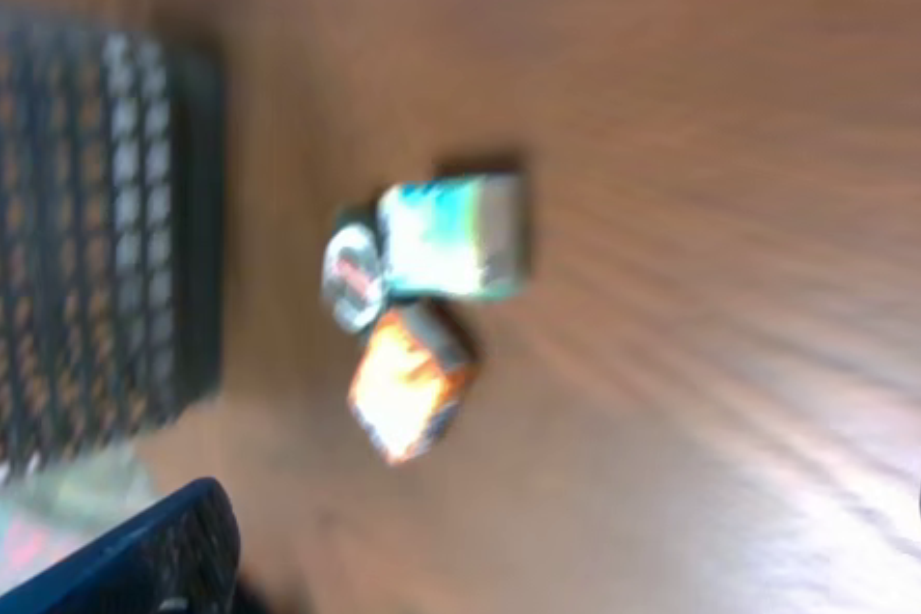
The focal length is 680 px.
between the orange packet @ (409, 380) and the round dark-green tin @ (353, 272), the one farther from the fingertips is the round dark-green tin.
Toward the orange packet @ (409, 380), the teal packet @ (457, 235) must move in the image in this vertical direction: down.
In image terms, to be aligned with the gripper, the teal packet @ (457, 235) must travel to the right.
